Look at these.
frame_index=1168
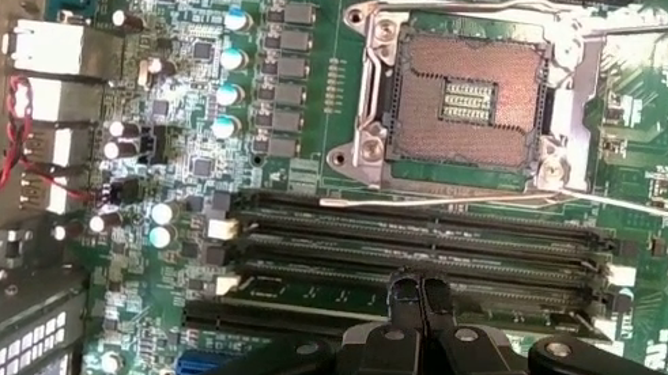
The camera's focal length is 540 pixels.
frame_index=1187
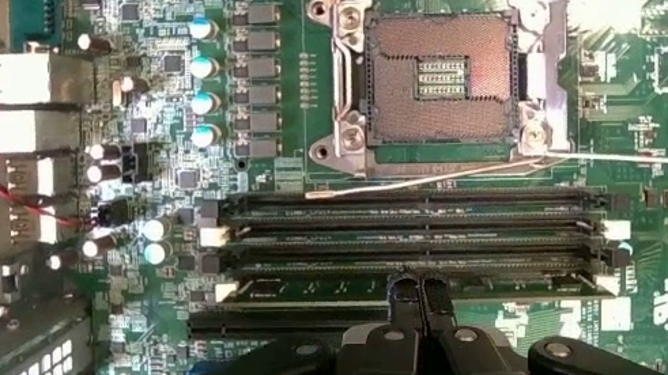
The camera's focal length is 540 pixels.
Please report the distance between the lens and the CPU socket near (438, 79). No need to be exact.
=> Somewhere near 8 inches.
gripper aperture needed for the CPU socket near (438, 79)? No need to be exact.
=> Something like 2 inches.
